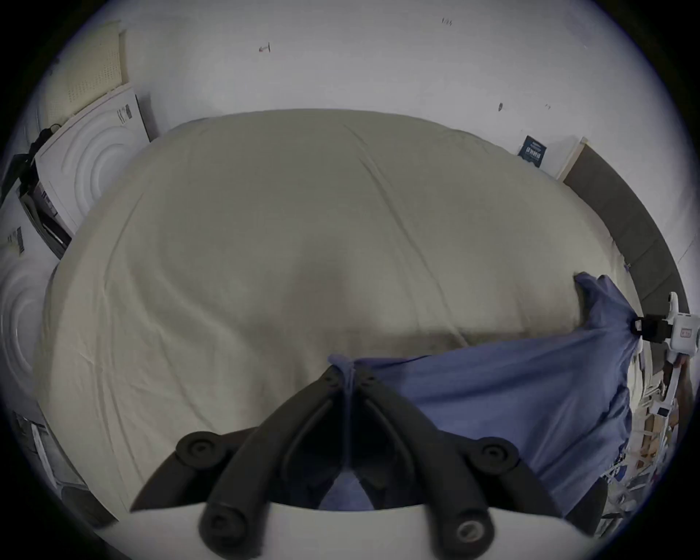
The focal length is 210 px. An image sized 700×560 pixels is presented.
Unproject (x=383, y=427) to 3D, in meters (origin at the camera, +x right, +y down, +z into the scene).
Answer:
(0.012, 0.055, 0.065)

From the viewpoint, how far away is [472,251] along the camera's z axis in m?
0.229

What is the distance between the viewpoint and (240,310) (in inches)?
6.52

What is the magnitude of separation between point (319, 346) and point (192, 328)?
0.121m

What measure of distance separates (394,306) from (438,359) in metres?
0.061

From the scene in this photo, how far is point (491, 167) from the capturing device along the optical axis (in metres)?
0.422

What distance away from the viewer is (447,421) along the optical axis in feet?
0.458

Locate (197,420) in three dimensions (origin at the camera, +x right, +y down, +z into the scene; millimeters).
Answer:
(-125, 114, 112)

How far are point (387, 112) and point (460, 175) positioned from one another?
52.9cm

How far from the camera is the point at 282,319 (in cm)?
16.6

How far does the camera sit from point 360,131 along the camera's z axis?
0.419 metres

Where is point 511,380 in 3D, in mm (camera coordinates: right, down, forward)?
(162, 99, 150)

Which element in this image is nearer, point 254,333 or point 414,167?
point 254,333

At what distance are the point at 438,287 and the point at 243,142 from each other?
1.570 ft

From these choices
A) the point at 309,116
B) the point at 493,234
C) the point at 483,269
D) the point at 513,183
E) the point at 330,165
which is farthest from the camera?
the point at 309,116

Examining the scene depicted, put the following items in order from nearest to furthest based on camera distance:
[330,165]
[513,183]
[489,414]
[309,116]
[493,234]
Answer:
[489,414]
[493,234]
[330,165]
[513,183]
[309,116]

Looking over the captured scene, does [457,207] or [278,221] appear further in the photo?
[457,207]

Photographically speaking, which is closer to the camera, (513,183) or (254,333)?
(254,333)

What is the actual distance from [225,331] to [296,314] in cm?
6.6

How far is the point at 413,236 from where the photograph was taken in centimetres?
22.9

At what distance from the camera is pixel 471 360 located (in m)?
0.157

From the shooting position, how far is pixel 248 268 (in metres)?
0.187

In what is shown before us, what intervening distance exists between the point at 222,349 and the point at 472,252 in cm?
28.8
